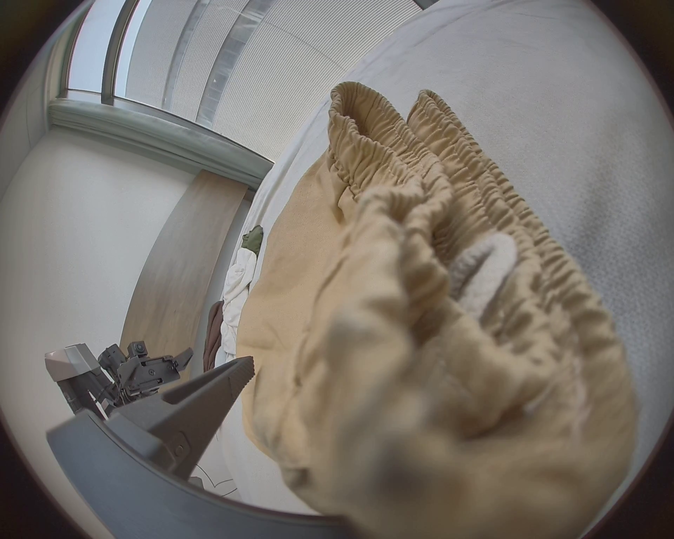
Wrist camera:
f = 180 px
Along the optical axis, the surface at (256, 185) lies beyond the surface at (314, 217) by 108 cm.
The estimated depth of the surface at (206, 179) from the camera is 104 cm.
Of the surface at (478, 133) and the surface at (238, 146), the one sitting further away is the surface at (238, 146).
The straight-line distance between the surface at (314, 217) and the surface at (238, 146) is 134 cm.
